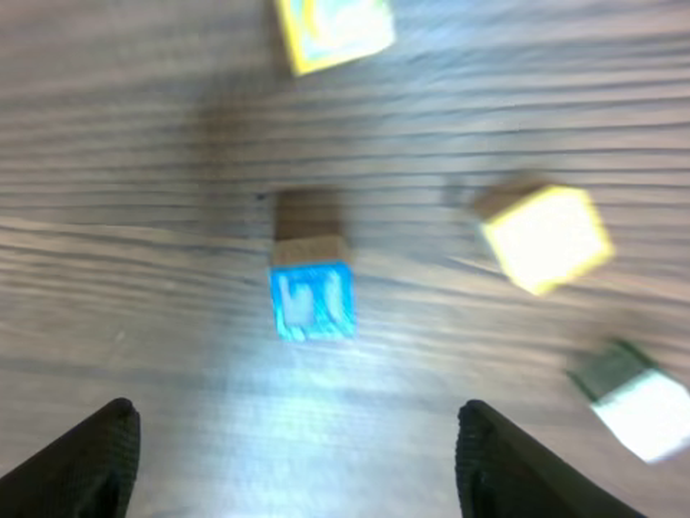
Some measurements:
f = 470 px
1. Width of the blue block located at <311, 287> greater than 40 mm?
no
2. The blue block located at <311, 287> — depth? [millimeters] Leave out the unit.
165
